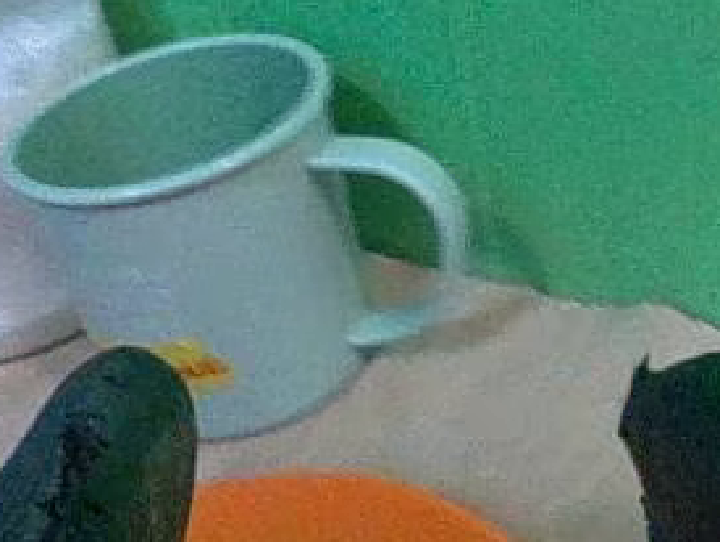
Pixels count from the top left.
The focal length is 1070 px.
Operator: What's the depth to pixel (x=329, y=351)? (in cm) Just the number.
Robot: 27
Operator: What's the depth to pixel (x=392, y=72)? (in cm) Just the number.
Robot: 29
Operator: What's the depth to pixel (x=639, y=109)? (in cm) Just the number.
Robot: 25
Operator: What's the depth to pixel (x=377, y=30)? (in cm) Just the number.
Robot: 29
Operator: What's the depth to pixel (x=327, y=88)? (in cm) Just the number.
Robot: 25
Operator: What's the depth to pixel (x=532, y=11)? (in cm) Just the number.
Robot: 25
